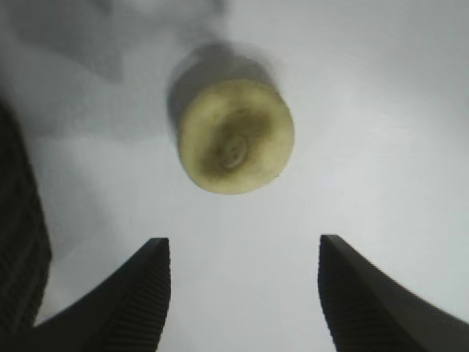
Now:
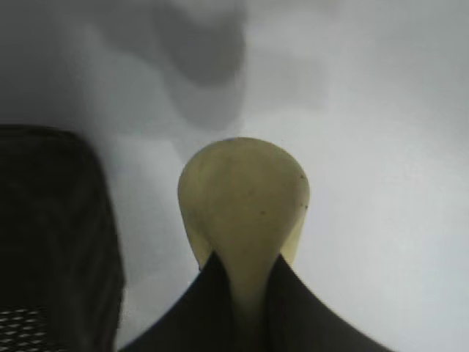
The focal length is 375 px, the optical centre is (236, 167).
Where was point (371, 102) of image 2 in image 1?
[299, 39]
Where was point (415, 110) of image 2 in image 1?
[342, 46]
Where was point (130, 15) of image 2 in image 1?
out of view
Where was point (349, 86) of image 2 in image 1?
[276, 23]
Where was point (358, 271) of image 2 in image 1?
[301, 217]
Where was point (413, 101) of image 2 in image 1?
[340, 37]
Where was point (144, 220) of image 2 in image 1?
[77, 182]
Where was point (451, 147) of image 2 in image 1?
[379, 83]
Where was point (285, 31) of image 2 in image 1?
out of view
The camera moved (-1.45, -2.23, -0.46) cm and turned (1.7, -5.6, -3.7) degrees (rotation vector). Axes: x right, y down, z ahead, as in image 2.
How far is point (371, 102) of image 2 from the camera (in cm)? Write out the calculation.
In image 1: (299, 39)
Lens distortion: small
With the camera's turn undone = (299, 39) rotated by (-1.7, 5.6, 3.7) degrees = (345, 54)
Disparity in y = 54 - 102 = -48 px
Pixels from centre = 54 - 167 = -113 px
Depth = (focal length * move down - pixels from centre * move ahead) / disparity = (375 * (-2.23) - (-113) * (-0.46)) / (-48) = (-836.25 - 51.98) / (-48) = -888.23 / (-48) = 18.5 cm
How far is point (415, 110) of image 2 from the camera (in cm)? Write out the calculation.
In image 1: (342, 46)
Lens distortion: small
With the camera's turn undone = (342, 46) rotated by (-1.7, 5.6, 3.7) degrees = (389, 63)
Disparity in y = 63 - 110 = -47 px
Pixels from centre = 63 - 167 = -104 px
Depth = (focal length * move down - pixels from centre * move ahead) / disparity = (375 * (-2.23) - (-104) * (-0.46)) / (-47) = (-836.25 - 47.84) / (-47) = -884.09 / (-47) = 18.8 cm
